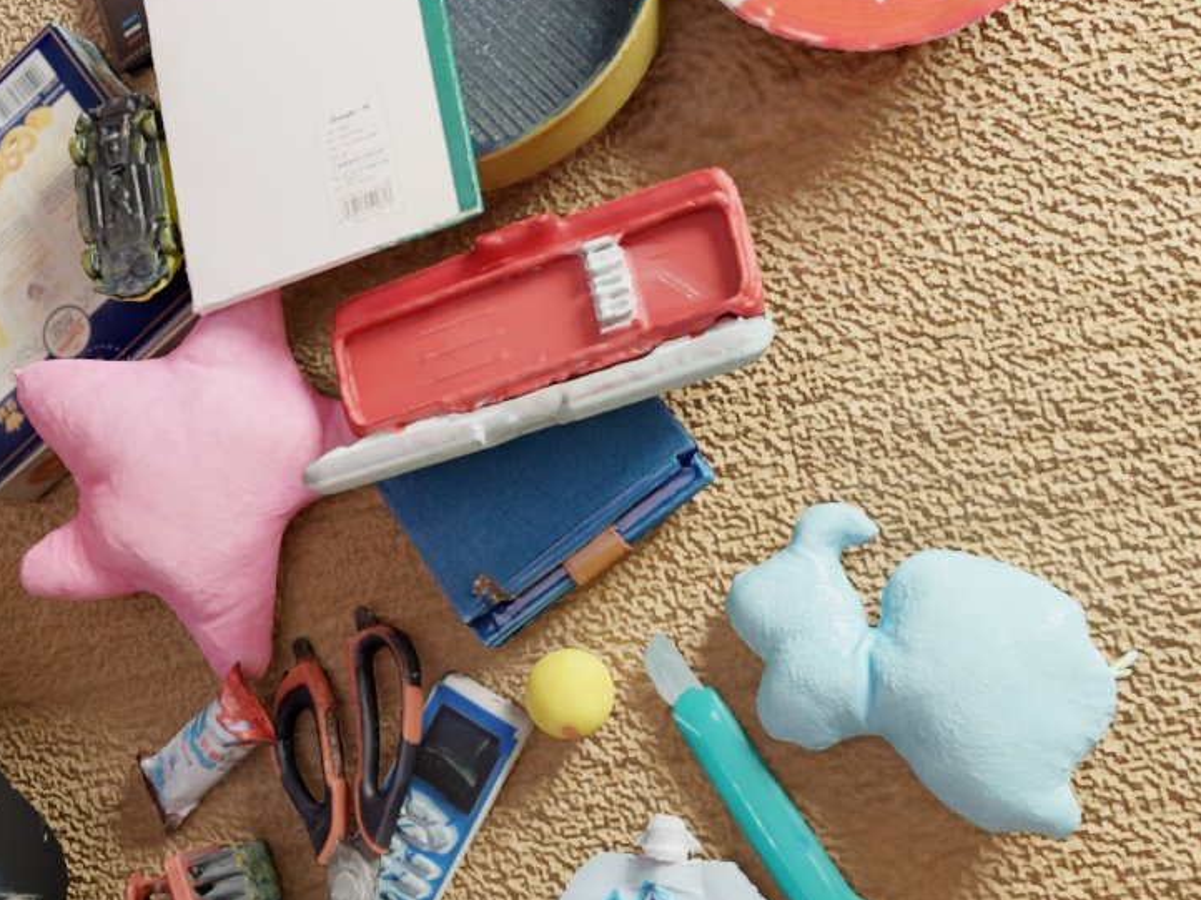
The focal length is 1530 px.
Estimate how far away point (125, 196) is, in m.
0.716
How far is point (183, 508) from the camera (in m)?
0.692
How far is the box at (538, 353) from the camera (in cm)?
66.0
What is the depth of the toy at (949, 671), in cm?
63.5
